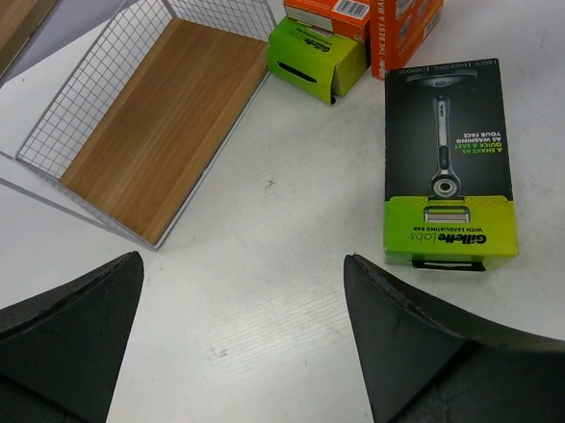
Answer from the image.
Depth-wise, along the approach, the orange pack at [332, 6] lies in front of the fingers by 13 in.
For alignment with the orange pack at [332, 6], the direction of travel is right.
